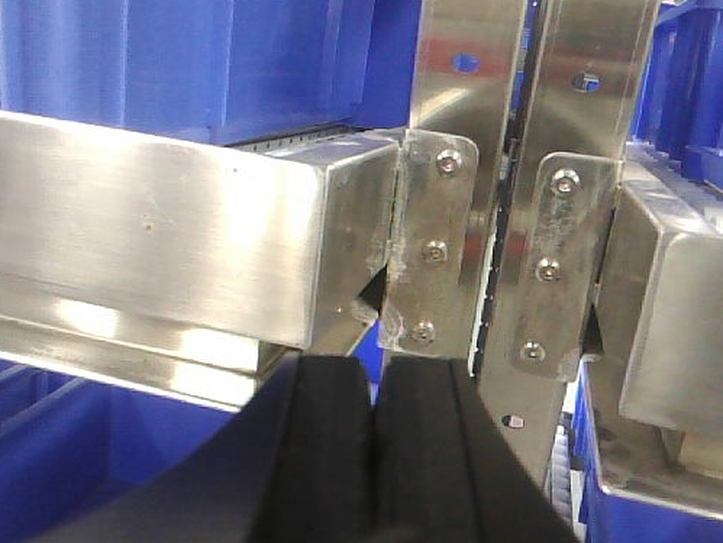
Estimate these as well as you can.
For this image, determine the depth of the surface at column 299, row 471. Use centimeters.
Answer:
8.3 centimeters.
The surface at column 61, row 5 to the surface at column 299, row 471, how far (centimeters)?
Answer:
29.5 centimeters.
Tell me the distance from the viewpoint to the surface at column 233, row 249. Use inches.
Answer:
9.7 inches.
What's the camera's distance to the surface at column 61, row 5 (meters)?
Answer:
0.311 meters.
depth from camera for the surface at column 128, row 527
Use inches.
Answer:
2.5 inches.
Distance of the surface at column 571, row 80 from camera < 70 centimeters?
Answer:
Yes.
